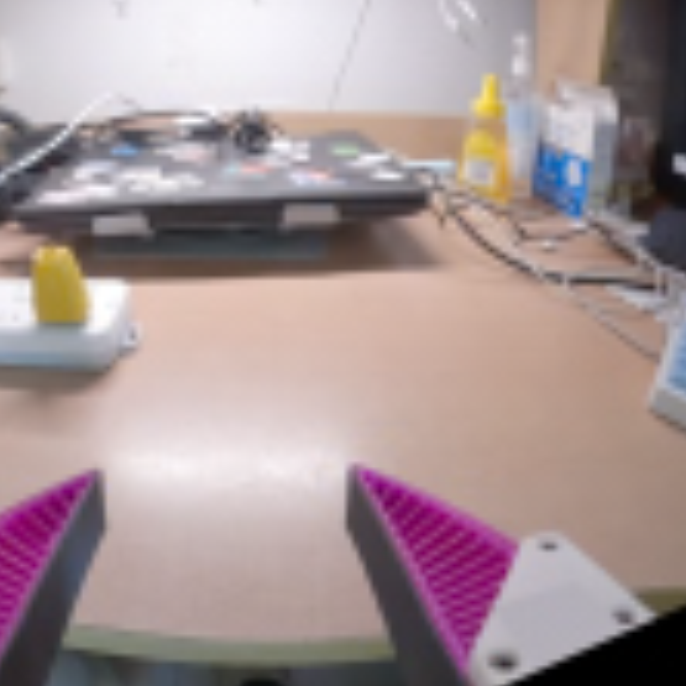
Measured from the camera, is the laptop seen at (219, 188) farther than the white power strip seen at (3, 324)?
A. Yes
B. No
A
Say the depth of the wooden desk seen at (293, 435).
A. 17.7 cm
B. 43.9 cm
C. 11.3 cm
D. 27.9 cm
D
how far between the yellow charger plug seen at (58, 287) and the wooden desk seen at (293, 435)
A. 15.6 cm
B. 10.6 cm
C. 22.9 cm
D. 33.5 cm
A
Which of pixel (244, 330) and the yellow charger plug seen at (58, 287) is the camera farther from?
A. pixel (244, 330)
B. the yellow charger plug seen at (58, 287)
A
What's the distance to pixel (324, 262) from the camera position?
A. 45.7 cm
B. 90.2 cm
A
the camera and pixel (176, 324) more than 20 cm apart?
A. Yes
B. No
A
